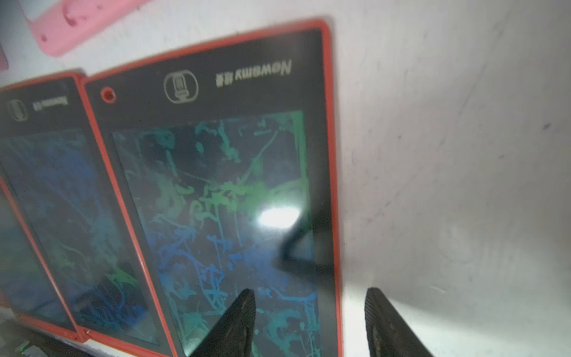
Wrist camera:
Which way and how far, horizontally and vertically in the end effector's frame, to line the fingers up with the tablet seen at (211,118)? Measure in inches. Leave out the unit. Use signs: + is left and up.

(1.5, 2.8)

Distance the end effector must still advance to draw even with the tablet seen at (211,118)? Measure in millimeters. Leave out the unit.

35

